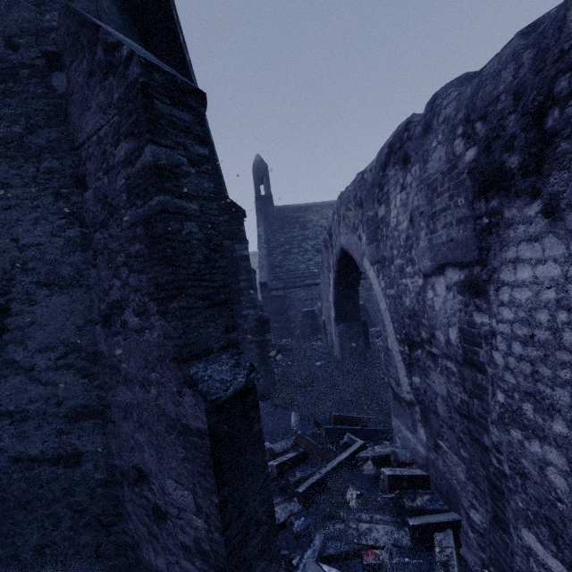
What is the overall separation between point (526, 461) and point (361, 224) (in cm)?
386

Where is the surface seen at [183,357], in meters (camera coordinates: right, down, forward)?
(-0.86, 0.60, 2.39)

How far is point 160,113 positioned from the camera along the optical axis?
2.50 meters

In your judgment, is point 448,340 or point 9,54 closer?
point 448,340

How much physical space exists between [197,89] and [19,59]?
219 cm

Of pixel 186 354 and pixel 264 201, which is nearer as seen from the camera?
pixel 186 354

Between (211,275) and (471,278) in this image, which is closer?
(471,278)

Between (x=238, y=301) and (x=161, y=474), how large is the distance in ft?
16.5

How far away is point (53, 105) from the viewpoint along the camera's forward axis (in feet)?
10.4

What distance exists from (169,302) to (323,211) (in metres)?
20.4

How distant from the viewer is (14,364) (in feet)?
10.3

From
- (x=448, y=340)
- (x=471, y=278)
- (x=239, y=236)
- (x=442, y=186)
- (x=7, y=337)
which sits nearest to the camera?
(x=471, y=278)

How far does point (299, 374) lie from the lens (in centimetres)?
828

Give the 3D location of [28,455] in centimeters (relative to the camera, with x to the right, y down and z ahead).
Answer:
(-283, 186, 314)

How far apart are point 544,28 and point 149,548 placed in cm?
505

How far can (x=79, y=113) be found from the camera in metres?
3.01

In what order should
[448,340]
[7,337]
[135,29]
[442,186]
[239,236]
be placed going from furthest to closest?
1. [239,236]
2. [135,29]
3. [7,337]
4. [448,340]
5. [442,186]

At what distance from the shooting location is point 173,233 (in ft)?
8.00

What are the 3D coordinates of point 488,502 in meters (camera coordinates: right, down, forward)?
(1.76, 1.89, 2.49)

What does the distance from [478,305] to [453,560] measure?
216cm

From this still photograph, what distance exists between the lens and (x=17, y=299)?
3.13m

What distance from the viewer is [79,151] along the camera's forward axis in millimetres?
3131

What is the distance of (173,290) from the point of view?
7.80 ft
